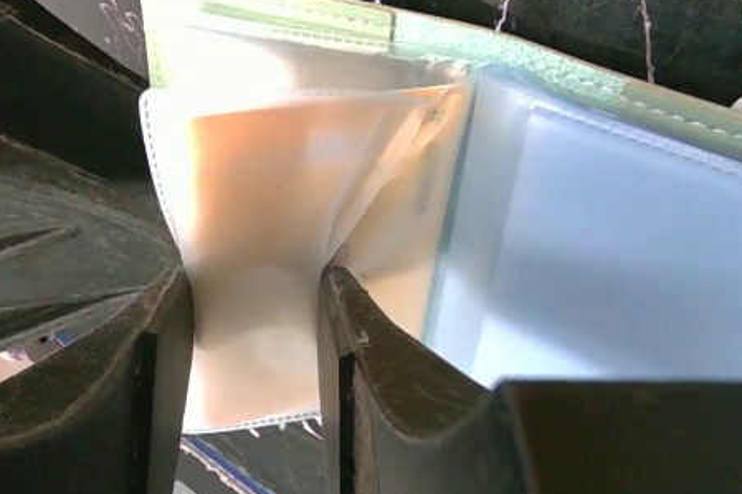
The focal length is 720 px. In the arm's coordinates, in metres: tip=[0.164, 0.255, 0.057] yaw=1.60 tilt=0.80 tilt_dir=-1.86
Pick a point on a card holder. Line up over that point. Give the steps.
Card holder: pixel (646, 261)
Spot straight below the gripper: (252, 280)
Offset right in the image ≈ 0.062 m
Offset up in the image ≈ 0.020 m
Image right, in the arm's axes = (cos(yaw), sin(yaw)) = (cos(1.60), sin(1.60)) = (-0.029, 1.000)
Image up, in the arm's axes = (-sin(yaw), cos(yaw)) = (-1.000, -0.029)
Move = offset right × image right + offset up × image up = 0.062 × (-0.029, 1.000) + 0.020 × (-1.000, -0.029) = (-0.022, 0.061) m
Target = tip + move = (0.164, 0.255) + (-0.022, 0.061) = (0.142, 0.316) m
Distance to move = √((-0.022)² + 0.061²) = 0.065 m
Already lined up (within 0.02 m)? 0.065 ≥ 0.02, so no
